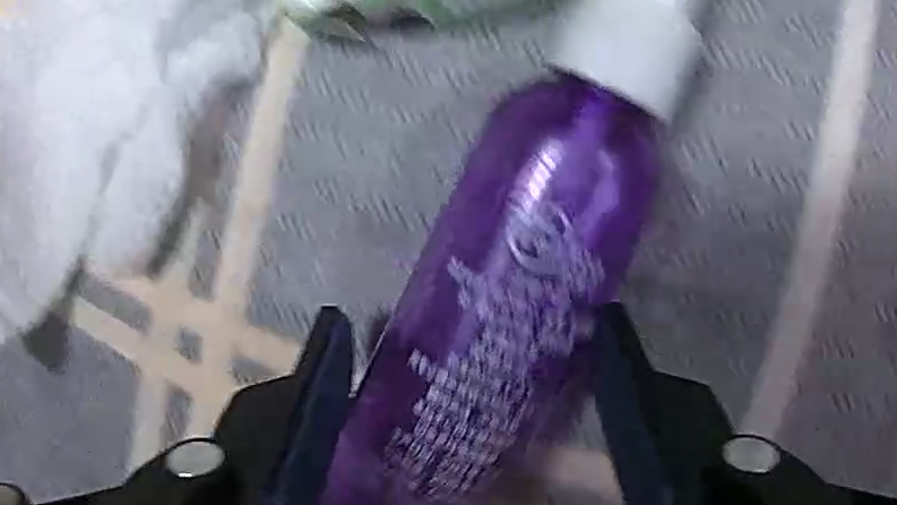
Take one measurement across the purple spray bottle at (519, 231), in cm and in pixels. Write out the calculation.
Actual size ~ 3.1 cm
Opposite edges: (450, 198), (621, 280)
Size in pixels = sqrt((621 - 450)**2 + (280 - 198)**2) = 190 px
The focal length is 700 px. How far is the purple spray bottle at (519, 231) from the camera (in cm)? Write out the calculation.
Distance from the camera = focal length * actual size / size in pixels = 700 * 3.1 / 190 = 11.4 cm
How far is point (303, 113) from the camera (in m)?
0.139
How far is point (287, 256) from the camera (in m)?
0.138
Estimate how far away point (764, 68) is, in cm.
12.2
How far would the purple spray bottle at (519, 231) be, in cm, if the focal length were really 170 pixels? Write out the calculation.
Distance from the camera = focal length * actual size / size in pixels = 170 * 3.1 / 190 = 2.8 cm
